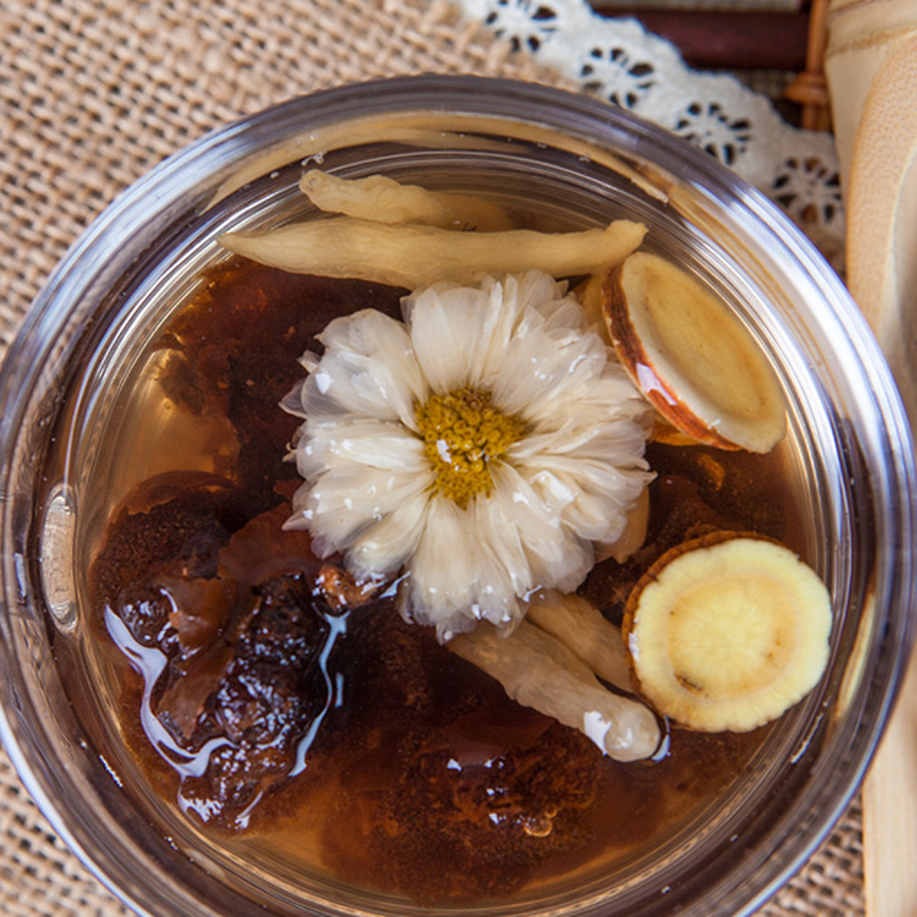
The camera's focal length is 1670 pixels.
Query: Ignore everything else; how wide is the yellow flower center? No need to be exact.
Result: 11 mm
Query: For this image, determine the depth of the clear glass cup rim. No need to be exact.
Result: 155 mm
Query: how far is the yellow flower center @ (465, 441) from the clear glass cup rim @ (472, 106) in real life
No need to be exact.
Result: 32 mm
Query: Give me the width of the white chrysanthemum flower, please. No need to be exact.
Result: 32 mm
